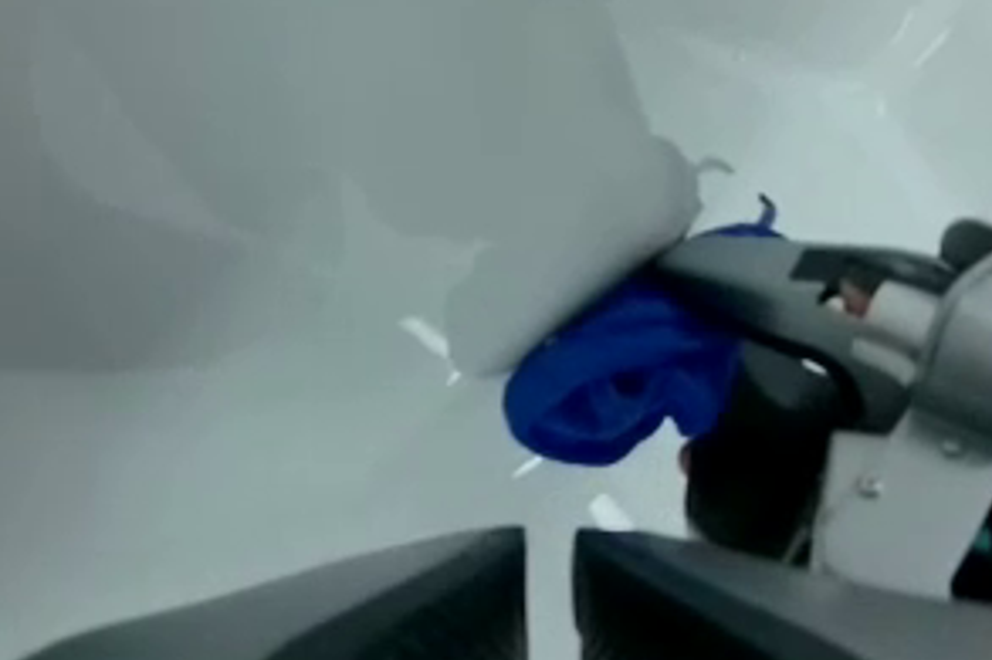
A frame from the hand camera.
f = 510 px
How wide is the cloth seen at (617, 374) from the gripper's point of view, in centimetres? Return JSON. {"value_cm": 4.9}
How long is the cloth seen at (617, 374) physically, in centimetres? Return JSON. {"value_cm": 7.9}
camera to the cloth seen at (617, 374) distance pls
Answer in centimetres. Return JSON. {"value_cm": 17.9}
